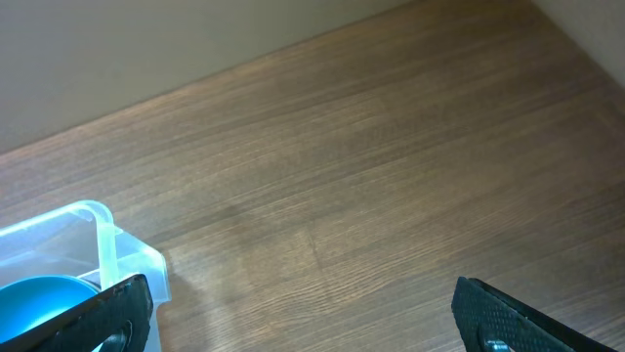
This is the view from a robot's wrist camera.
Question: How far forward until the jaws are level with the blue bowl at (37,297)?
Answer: That'd be 17.4cm.

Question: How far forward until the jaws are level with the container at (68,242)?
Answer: That'd be 18.6cm.

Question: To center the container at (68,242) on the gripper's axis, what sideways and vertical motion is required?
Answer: It's 24.5cm to the left and 12.3cm down.

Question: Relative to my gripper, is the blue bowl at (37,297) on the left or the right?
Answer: The blue bowl at (37,297)? left.

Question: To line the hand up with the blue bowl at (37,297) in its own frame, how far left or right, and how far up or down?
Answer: Move 28.8cm to the left and 18.4cm down.

